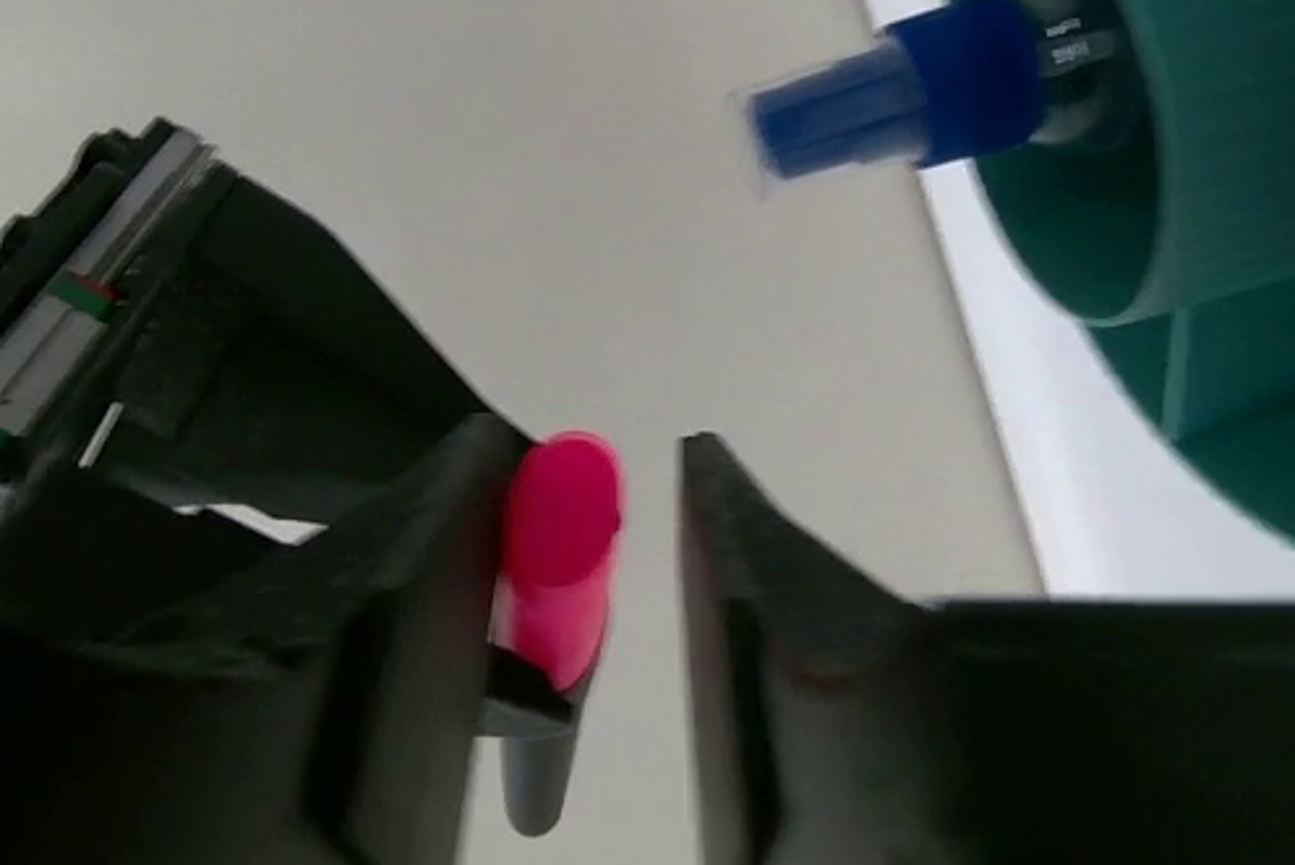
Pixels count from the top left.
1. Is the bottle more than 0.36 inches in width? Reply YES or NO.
YES
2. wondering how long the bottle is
roughly 2.0 inches
